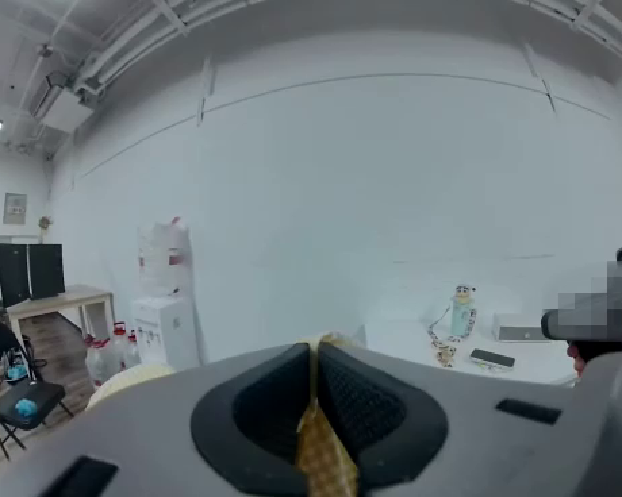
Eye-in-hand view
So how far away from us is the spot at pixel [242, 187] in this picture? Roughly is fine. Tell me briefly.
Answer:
It's roughly 117 cm from the lens.
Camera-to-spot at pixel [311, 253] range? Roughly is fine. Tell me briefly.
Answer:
It's about 108 cm away.
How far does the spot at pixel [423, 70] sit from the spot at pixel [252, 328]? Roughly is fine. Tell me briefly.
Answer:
Estimated: 190 cm.
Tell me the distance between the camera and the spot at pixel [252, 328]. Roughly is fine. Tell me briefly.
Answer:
Looks like 118 cm.
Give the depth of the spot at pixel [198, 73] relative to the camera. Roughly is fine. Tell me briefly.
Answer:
Somewhere near 127 cm.
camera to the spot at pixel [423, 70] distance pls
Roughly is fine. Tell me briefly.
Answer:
About 91 cm.
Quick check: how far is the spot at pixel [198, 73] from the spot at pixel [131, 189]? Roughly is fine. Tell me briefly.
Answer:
About 117 cm apart.
